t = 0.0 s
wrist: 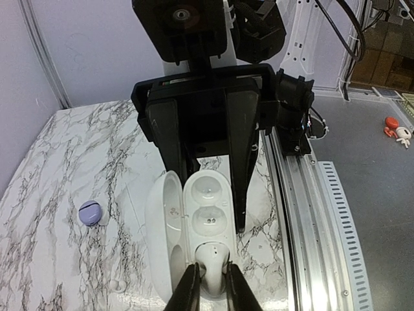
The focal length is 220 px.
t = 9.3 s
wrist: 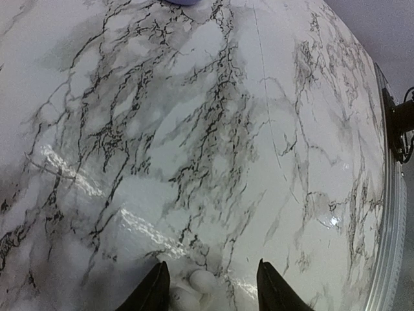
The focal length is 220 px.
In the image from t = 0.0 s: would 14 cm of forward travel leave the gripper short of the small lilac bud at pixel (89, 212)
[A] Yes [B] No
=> A
